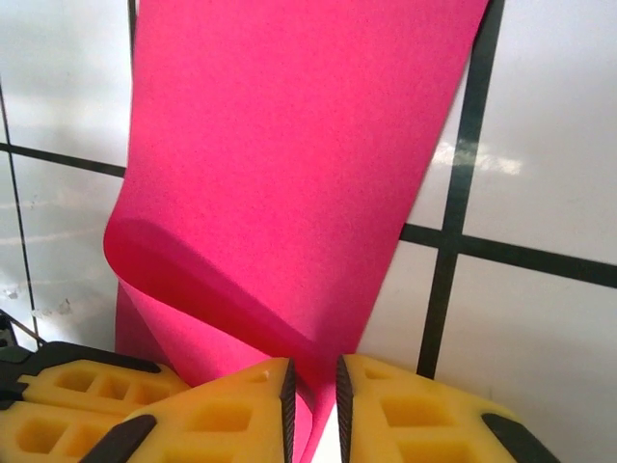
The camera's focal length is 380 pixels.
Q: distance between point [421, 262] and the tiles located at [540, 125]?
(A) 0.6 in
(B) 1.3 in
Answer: (B) 1.3 in
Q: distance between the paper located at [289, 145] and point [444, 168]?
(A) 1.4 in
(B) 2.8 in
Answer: (A) 1.4 in
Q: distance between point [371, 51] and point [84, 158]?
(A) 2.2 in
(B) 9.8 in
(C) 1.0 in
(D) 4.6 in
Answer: (D) 4.6 in
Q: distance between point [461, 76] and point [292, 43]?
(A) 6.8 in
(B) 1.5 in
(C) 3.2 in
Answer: (B) 1.5 in
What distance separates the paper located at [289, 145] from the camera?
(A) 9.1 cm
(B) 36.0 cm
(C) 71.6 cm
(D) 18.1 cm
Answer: (A) 9.1 cm
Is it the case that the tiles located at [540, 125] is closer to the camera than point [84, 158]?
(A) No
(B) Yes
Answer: (B) Yes
